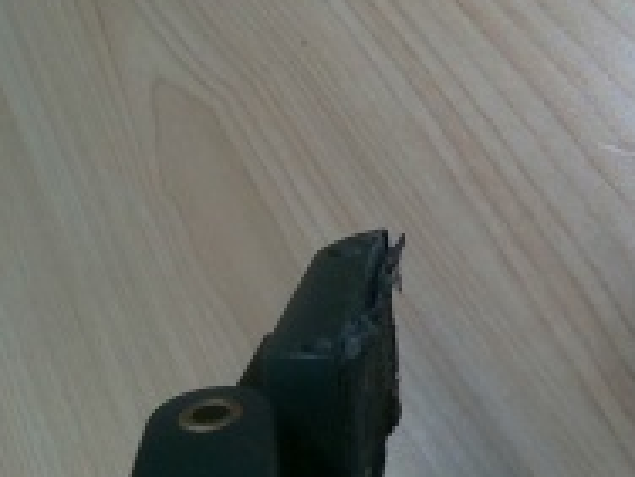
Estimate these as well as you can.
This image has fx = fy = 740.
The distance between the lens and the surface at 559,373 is 13 centimetres.
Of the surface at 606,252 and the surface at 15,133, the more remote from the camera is the surface at 15,133.
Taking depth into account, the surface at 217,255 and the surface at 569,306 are 9 centimetres apart.
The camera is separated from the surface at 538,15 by 15 centimetres.
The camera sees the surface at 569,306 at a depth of 13 centimetres.
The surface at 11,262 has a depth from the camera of 23 centimetres.
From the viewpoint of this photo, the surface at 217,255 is 19 centimetres away.
